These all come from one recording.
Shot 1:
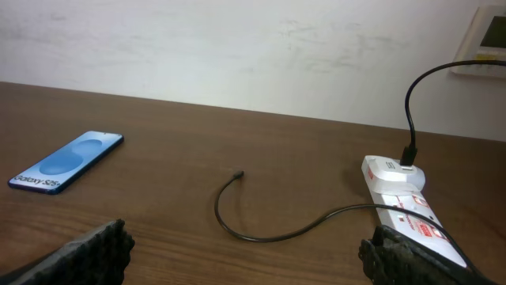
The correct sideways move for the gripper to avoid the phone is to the right.
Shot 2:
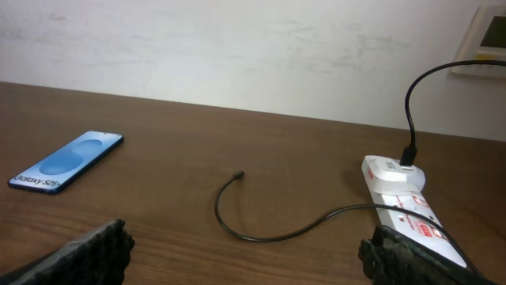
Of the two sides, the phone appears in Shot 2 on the left.
